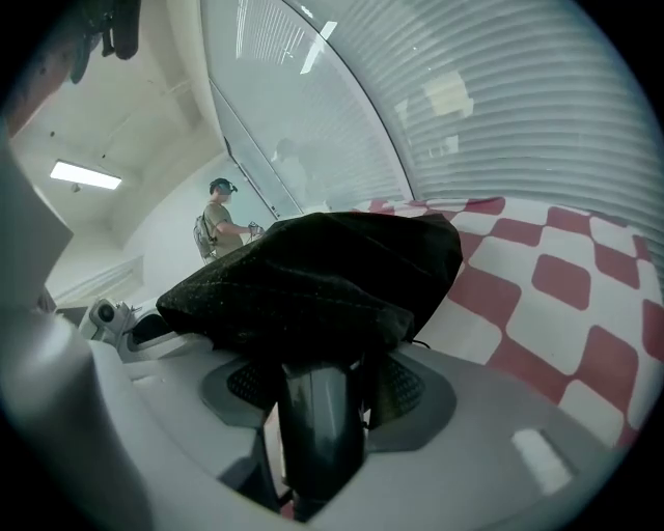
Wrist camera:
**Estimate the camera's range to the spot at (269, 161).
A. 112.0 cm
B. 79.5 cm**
A

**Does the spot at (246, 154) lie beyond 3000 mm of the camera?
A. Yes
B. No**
B

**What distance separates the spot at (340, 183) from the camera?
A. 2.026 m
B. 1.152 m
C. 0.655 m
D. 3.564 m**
C

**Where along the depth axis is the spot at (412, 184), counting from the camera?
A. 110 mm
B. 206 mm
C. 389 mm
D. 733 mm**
C

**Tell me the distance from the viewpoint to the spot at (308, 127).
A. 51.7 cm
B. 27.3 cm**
A

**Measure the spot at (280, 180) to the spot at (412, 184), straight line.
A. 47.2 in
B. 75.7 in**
A

